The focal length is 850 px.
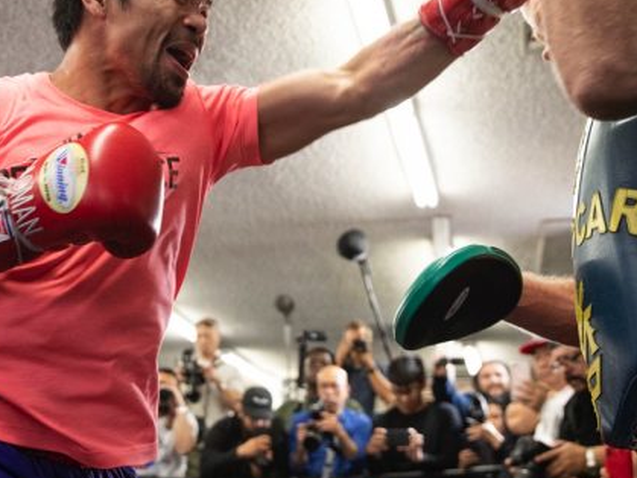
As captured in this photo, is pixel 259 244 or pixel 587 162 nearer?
pixel 587 162

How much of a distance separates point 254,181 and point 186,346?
6.31 metres

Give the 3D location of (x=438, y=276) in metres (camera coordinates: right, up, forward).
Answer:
(0.20, -0.06, 1.41)

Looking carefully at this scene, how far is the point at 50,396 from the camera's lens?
1369mm

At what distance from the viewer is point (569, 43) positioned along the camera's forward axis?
1024mm

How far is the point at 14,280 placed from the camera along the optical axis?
1431 mm

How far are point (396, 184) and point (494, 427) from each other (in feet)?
7.72

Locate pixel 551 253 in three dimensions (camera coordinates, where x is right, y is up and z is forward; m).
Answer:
(2.29, -0.14, 8.58)

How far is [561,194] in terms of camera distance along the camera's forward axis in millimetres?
7070

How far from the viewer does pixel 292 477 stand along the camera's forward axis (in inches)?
198

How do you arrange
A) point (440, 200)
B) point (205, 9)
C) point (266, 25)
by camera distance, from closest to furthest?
point (205, 9)
point (266, 25)
point (440, 200)

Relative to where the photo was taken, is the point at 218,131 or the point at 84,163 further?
the point at 218,131

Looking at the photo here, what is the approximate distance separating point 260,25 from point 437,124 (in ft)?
5.47

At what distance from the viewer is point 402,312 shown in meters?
1.46

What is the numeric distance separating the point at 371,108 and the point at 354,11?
9.31 feet

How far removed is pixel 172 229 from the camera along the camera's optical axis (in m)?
1.59

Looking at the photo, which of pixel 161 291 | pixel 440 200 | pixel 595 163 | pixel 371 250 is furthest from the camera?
pixel 371 250

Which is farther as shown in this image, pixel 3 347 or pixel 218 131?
pixel 218 131

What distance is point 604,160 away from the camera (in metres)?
1.17

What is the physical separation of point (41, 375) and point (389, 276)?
8108 mm

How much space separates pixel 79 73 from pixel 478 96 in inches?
160

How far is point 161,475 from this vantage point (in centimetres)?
579

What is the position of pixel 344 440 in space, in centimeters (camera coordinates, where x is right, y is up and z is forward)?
(15, -117, 502)
